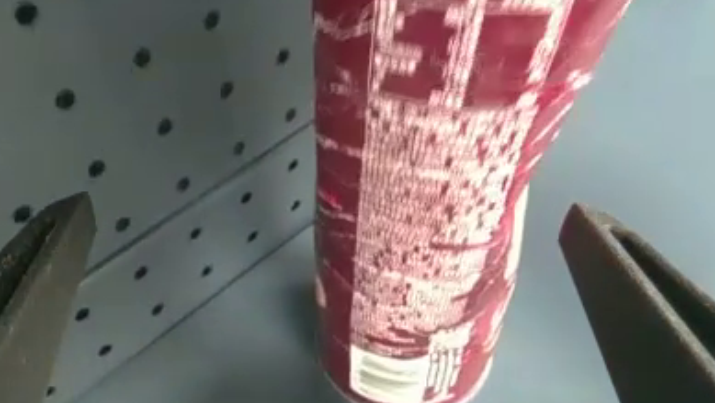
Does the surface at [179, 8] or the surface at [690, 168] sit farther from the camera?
surface at [690, 168]
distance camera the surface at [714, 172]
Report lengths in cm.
32.5
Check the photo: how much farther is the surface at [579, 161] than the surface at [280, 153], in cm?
10.4
